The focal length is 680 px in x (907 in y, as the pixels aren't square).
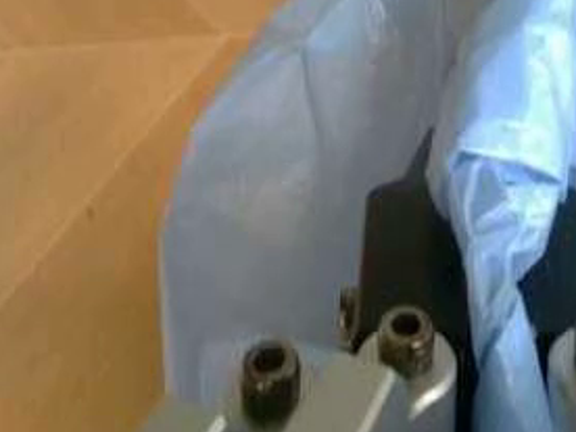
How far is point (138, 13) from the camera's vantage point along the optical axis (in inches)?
22.72

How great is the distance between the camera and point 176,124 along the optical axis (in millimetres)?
538

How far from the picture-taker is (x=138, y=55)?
56.2cm

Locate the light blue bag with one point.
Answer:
(531, 207)

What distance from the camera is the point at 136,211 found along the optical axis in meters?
0.51

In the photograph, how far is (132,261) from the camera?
0.50 m

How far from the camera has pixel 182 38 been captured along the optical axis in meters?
0.57

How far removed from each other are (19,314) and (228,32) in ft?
0.72

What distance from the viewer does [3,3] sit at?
581 millimetres

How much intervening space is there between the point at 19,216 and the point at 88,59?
0.350ft

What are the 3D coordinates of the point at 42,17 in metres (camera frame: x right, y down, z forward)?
(-0.189, -0.118, 0.575)

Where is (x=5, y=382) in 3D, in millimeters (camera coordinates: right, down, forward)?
(-174, 78, 473)

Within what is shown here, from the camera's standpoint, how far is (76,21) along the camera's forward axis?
0.57m
